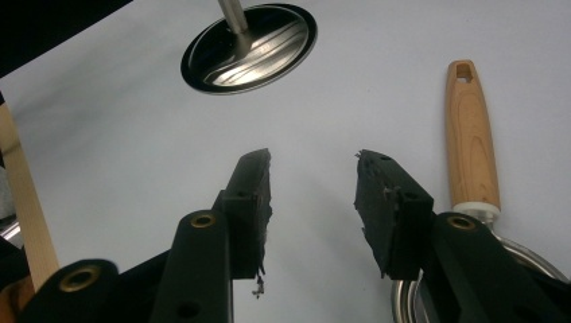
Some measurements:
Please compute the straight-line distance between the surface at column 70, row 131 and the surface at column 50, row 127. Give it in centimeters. Best guess: 3.6 cm.
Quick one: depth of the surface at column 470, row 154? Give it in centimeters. 15.9 cm, roughly.
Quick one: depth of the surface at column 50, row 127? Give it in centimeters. 31.3 cm or so.
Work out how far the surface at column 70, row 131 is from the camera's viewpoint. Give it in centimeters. The surface at column 70, row 131 sits about 29.9 cm away.
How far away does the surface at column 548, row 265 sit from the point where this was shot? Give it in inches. Estimated at 5.3 in.
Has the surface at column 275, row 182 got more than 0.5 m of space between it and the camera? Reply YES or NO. NO.
